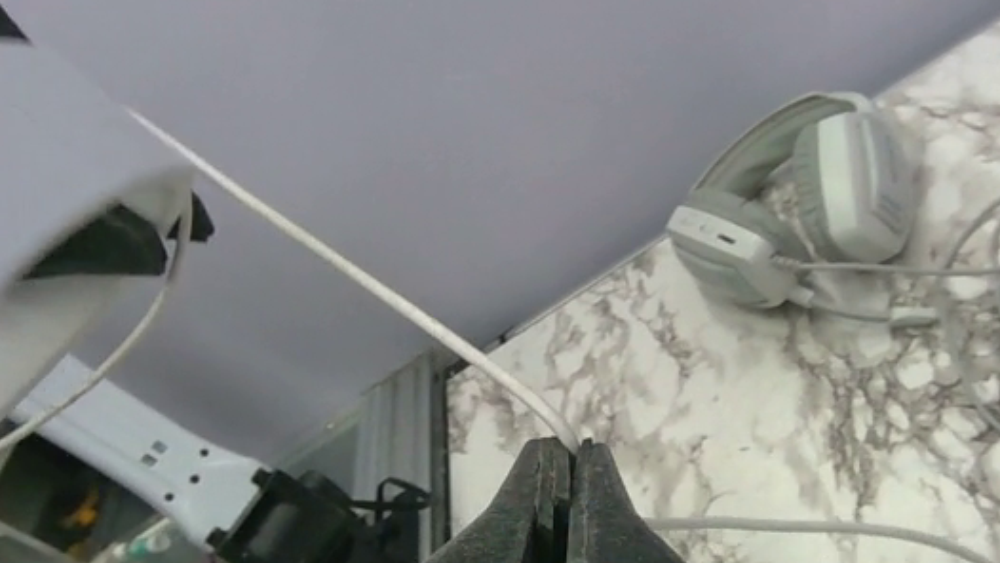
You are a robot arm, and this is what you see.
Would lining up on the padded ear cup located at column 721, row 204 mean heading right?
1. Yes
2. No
1

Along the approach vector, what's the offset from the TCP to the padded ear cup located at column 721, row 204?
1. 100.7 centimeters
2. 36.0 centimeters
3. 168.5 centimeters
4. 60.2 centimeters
2

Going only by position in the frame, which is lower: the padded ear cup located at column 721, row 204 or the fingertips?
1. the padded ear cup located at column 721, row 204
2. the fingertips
2

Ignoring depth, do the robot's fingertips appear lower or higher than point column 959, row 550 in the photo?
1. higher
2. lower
1

